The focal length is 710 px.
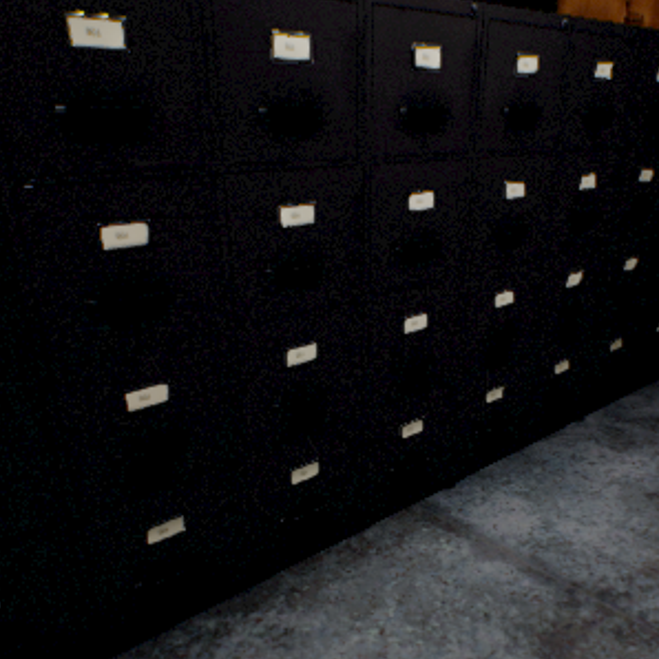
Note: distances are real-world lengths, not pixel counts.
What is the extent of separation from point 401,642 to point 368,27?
4.44 ft

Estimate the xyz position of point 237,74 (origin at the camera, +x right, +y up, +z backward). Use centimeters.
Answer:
(-16, 46, -145)

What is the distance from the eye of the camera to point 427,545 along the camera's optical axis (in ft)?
6.26

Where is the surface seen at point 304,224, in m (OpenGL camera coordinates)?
(-0.05, 0.21, -1.62)

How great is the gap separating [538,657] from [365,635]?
15.7 inches

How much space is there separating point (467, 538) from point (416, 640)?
46cm

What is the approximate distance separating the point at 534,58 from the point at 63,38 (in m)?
1.27

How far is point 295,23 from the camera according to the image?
1.51 meters

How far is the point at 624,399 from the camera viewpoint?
114 inches

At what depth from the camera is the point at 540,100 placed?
2.08m

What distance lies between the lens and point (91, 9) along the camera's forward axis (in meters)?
1.26

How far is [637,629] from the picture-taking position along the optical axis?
1.55 m

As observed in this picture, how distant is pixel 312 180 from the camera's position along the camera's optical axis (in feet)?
5.30

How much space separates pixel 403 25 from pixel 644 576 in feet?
4.83

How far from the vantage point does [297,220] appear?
161 centimetres

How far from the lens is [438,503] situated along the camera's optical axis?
6.98 feet

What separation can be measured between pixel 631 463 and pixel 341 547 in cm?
113

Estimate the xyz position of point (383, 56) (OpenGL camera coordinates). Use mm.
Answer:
(130, 578, -1673)
